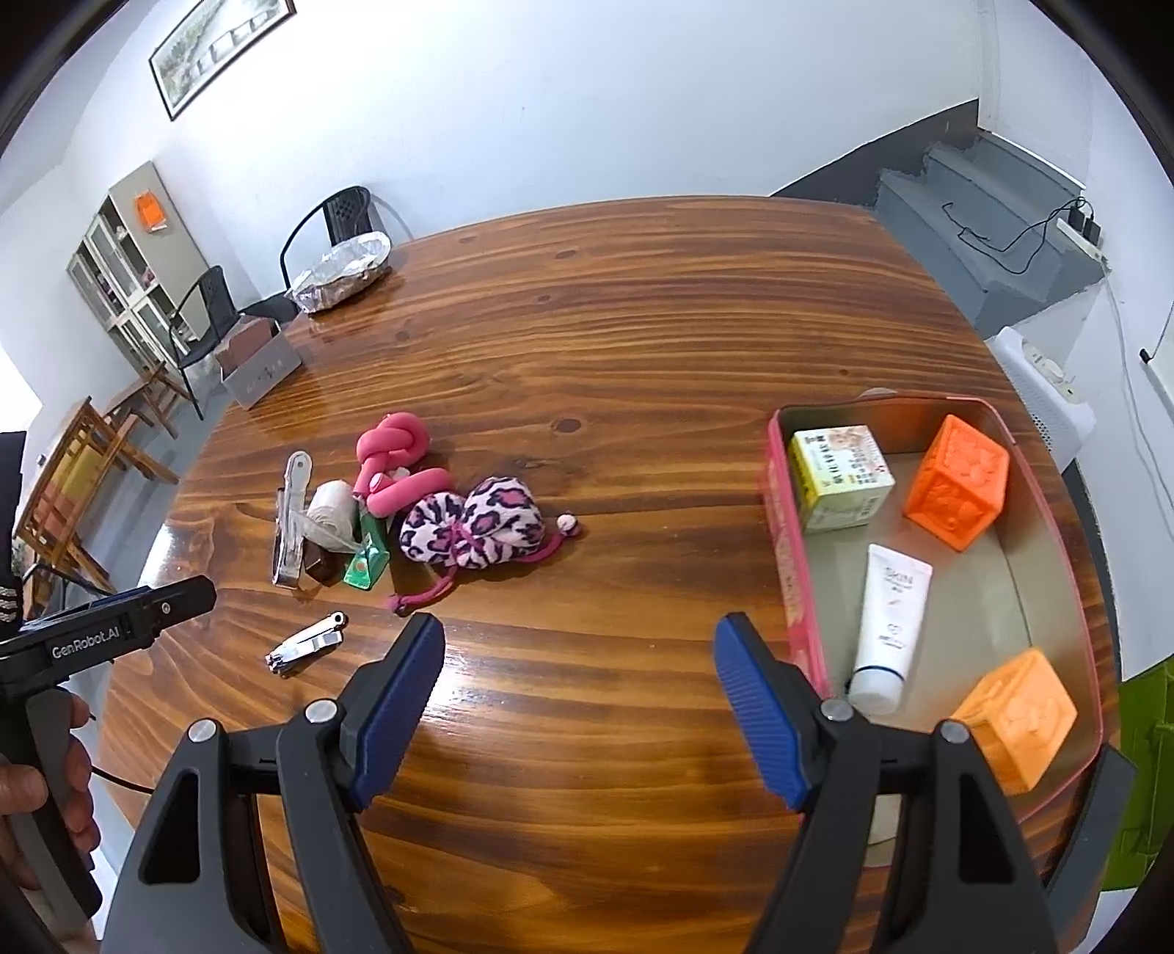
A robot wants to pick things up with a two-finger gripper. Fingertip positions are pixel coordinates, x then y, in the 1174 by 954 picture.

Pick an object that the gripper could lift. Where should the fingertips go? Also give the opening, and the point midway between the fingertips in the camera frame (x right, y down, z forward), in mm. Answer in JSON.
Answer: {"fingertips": [[456, 476], [481, 584]], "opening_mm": 90, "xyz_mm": [-71, 15, 284]}

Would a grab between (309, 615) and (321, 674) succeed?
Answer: Yes

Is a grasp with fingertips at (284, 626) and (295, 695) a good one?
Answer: Yes

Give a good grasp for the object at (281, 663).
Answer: [[304, 624], [316, 671]]

